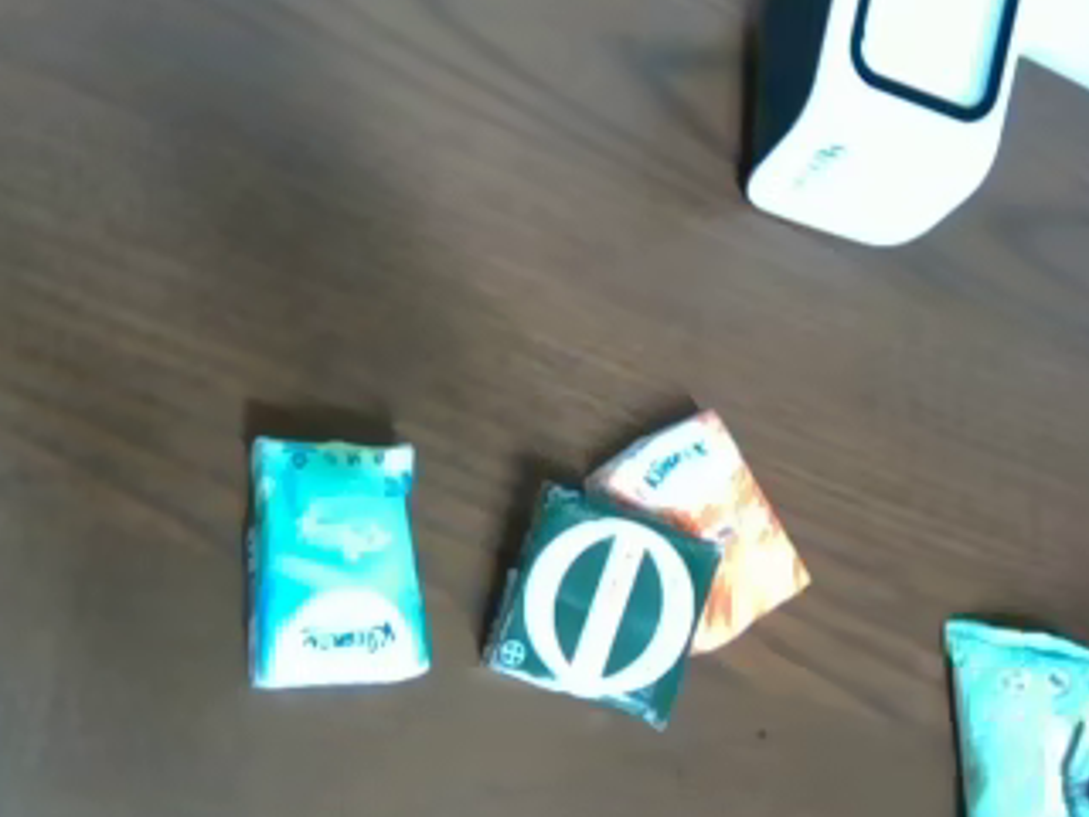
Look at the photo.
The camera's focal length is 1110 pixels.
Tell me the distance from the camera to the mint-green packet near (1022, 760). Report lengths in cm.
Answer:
42.2 cm
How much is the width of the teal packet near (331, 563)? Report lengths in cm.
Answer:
5.1 cm
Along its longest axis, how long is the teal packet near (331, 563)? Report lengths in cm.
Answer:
7.6 cm
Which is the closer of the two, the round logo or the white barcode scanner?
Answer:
the round logo
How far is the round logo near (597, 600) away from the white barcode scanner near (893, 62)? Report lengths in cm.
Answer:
24.1 cm
